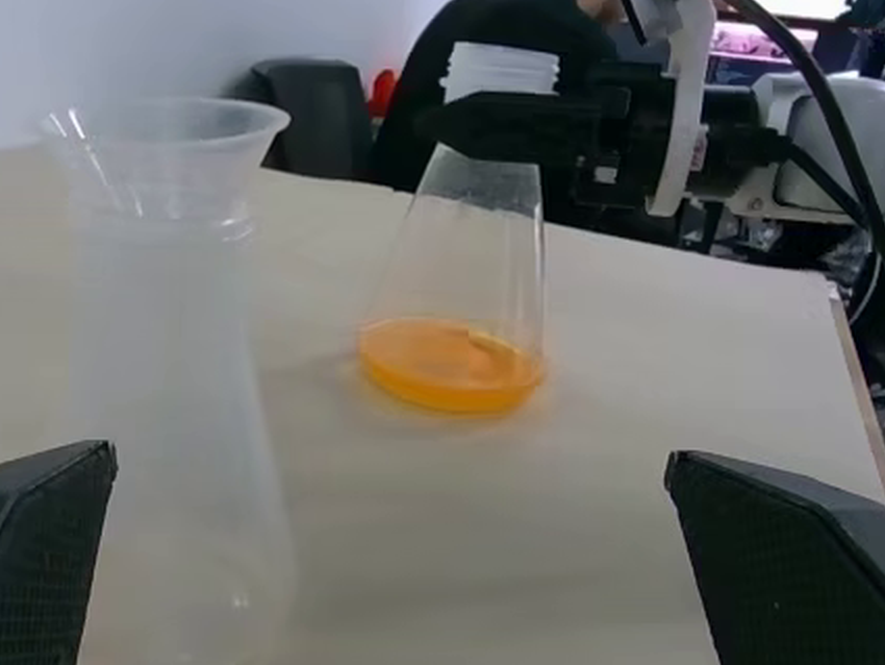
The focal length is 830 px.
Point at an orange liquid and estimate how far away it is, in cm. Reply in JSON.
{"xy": [440, 365], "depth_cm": 37.7}
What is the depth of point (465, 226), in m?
0.350
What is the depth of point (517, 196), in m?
0.342
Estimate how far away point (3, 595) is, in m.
0.067
